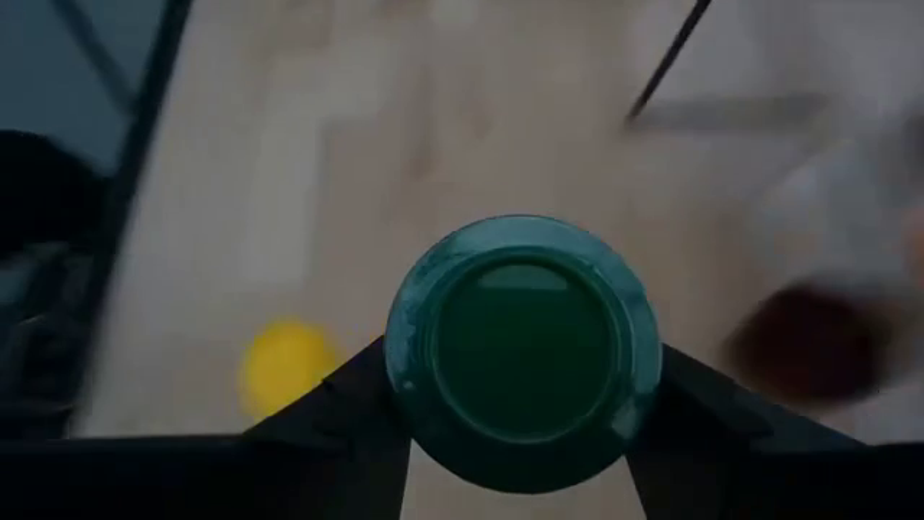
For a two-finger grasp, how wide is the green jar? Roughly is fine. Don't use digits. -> four centimetres
